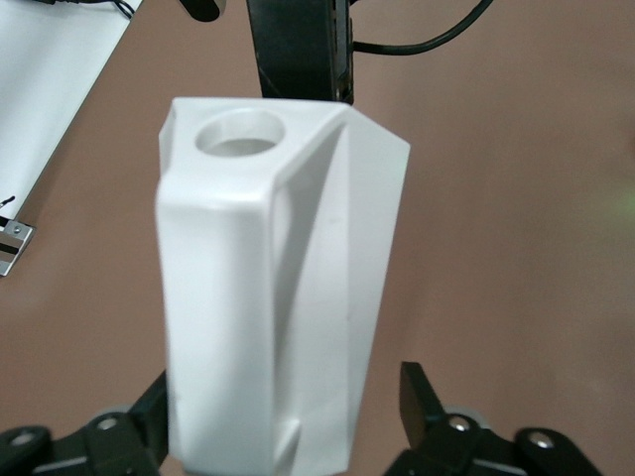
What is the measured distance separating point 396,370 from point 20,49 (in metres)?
0.83

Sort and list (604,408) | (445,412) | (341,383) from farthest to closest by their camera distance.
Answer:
(604,408)
(341,383)
(445,412)

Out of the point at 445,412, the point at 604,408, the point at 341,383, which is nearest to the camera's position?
the point at 445,412

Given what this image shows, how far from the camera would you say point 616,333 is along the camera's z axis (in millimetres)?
572

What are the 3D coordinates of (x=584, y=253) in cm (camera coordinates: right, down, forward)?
(41.7, 1.7, 60.2)

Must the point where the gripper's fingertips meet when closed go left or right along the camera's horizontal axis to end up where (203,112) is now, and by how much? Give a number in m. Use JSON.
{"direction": "left", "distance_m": 0.026}

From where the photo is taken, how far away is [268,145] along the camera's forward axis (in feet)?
0.41

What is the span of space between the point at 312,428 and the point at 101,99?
700 mm

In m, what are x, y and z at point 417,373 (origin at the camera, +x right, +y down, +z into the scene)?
(0.035, 0.048, 0.140)

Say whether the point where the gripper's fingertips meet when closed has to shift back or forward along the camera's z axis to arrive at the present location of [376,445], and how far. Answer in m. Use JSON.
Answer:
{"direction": "forward", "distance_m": 0.365}

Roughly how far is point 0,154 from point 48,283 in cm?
23.9

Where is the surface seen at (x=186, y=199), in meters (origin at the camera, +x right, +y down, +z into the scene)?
(-0.031, -0.010, 0.089)

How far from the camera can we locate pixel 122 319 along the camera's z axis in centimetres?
56.3

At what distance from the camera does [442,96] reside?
0.67 m

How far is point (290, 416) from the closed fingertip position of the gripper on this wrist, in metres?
0.02

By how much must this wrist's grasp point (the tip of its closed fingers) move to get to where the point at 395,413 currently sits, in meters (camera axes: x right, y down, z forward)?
(0.116, 0.178, 0.375)

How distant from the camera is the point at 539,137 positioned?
2.135ft

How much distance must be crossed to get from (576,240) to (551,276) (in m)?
0.08

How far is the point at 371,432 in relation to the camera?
1.748ft

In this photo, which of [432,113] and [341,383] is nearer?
[341,383]

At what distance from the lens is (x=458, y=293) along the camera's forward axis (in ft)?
1.91

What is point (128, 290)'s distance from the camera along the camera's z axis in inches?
22.60

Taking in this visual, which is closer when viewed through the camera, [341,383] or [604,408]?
[341,383]

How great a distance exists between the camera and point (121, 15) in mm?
693

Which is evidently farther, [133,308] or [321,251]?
[133,308]

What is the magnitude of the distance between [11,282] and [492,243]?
738mm
